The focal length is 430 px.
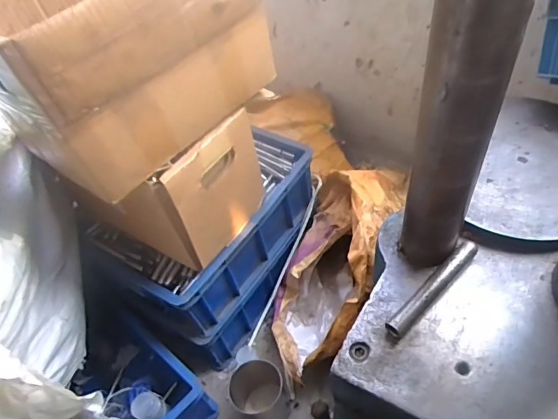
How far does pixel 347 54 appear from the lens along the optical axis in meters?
1.051

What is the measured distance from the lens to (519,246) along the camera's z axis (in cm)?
46.7

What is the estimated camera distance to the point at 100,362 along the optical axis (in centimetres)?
91.4

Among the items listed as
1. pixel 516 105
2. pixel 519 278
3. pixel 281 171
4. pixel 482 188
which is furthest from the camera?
pixel 281 171

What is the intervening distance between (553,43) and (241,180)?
471mm

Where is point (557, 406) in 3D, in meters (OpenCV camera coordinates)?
(0.260, 0.184, 0.358)

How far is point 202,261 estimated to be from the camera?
0.690m

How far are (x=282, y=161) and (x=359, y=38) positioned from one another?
0.380 m

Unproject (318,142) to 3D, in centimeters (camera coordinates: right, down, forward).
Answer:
(10.0, -15.7, 103.6)

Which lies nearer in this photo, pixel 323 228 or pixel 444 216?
pixel 444 216

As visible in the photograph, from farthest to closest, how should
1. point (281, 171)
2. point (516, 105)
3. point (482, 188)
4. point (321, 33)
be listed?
point (321, 33), point (281, 171), point (516, 105), point (482, 188)

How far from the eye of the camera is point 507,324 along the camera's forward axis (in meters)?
0.413

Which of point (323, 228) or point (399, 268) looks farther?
point (323, 228)

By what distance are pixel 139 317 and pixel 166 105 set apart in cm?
53.8

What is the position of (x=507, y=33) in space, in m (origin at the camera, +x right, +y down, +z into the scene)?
(0.149, -0.113, 0.268)

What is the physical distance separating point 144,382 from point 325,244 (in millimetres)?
437

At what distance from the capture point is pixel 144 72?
0.480 meters

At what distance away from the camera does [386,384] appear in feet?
1.296

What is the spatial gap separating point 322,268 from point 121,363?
1.556ft

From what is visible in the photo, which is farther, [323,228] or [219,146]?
[323,228]

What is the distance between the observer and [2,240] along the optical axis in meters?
0.533

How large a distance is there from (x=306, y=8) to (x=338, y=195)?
1.510ft

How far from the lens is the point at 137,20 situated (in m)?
0.451
